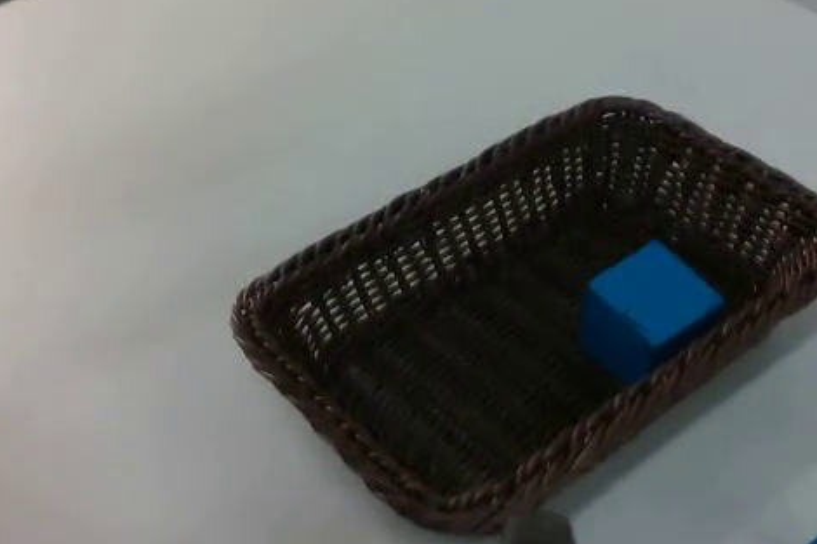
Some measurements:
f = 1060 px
Please work out how wide the blue cube at pixel <647, 306> is. Answer in centimeters. Format: JSON
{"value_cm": 6.9}
Please report the distance between the lens and the blue cube at pixel <647, 306>. Answer in centimeters. Format: JSON
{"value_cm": 52.6}
Estimate depth: the basket at pixel <418, 332>. Answer in centimeters. Format: JSON
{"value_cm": 59.3}
Give an estimate of the distance between the blue cube at pixel <647, 306> and the basket at pixel <418, 332>. Answer in centimeters. Format: JSON
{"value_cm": 13.5}
